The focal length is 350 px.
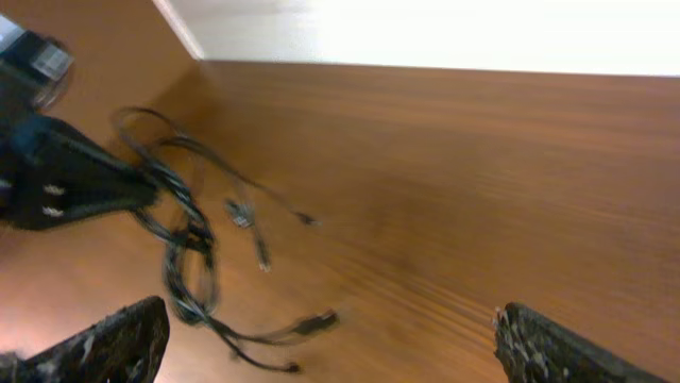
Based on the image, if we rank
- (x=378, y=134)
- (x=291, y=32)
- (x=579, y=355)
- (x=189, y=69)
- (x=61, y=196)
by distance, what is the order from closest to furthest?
(x=579, y=355), (x=61, y=196), (x=378, y=134), (x=291, y=32), (x=189, y=69)

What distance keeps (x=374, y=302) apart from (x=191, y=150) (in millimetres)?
511

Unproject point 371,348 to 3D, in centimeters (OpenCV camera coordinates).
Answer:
(3.5, 16.1, 35.2)

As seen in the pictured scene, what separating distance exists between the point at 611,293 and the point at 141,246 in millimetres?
629

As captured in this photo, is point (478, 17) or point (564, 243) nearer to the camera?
point (564, 243)

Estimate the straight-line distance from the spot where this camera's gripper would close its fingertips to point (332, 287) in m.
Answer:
0.325

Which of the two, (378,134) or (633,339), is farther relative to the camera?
(378,134)

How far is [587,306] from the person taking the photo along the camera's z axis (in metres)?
0.313

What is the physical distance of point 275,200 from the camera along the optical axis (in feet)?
1.752

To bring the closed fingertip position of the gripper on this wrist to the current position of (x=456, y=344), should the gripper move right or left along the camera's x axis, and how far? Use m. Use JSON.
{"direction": "right", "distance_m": 0.115}

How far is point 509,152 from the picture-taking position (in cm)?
44.8

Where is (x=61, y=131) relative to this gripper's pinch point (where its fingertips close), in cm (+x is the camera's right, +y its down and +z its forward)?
(-18.4, -7.4, 13.3)

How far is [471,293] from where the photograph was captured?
1.160 feet

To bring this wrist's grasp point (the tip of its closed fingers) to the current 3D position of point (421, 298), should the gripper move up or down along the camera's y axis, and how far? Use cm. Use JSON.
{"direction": "down", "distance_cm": 8.0}

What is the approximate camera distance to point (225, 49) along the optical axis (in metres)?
0.919

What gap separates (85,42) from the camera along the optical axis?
80.9cm

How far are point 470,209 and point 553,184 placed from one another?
9.8cm

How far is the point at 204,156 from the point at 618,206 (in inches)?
25.40

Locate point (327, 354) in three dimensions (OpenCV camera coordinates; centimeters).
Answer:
(-1.0, 17.2, 36.2)

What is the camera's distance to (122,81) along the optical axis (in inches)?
34.94

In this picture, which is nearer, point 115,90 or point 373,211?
point 373,211

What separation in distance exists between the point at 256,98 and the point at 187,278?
42.1cm

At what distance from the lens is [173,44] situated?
38.23 inches

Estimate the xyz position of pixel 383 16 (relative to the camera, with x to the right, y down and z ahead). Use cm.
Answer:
(8.0, -30.3, 59.8)

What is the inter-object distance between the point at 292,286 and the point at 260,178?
8.60 inches

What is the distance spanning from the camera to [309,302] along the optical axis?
40.7 cm

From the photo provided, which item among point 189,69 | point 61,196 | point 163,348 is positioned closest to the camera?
point 163,348
